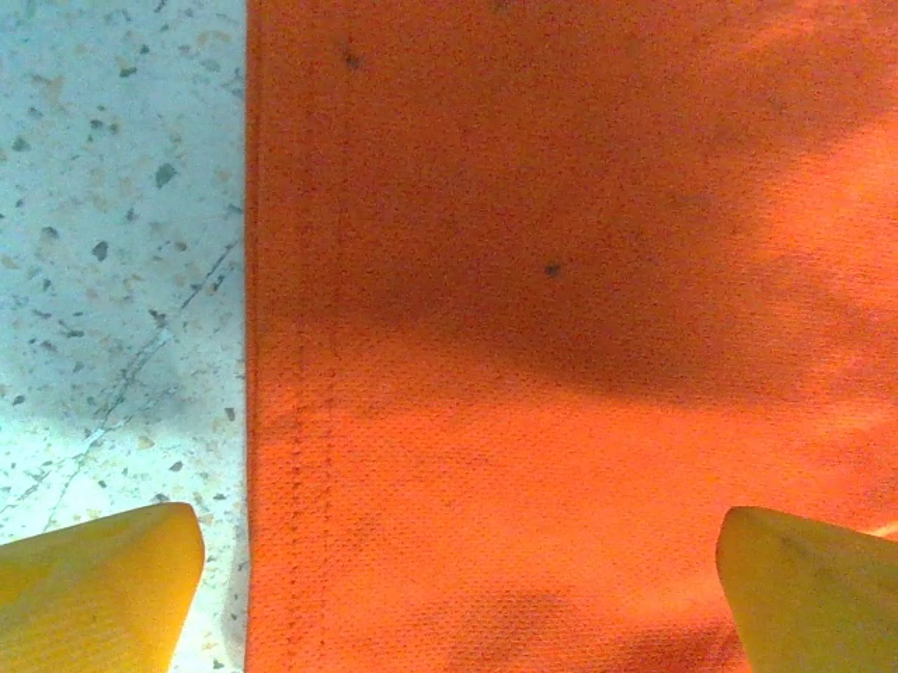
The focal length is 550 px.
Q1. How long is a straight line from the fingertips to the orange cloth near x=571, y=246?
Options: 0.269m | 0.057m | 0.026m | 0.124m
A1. 0.057m

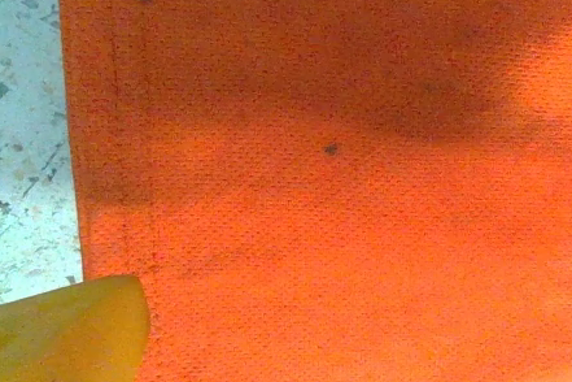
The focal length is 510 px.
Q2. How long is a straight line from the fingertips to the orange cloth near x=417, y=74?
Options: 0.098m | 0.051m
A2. 0.051m

